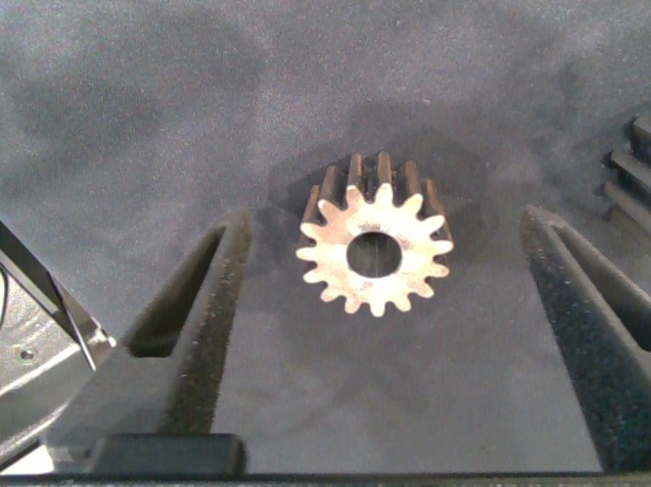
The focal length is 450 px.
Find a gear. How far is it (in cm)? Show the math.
Position in the image: (375, 242)
Edges: (303, 222), (452, 246)
Size in pixels = √((452 - 303)² + (246 - 222)²) = 151 px
True size ≈ 3.8 cm
Distance = focal length × true size / size in pixels = 450 × 3.8 / 151 = 11.3 cm
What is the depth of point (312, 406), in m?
0.18
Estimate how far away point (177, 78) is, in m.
0.12
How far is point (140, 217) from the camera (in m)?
0.14
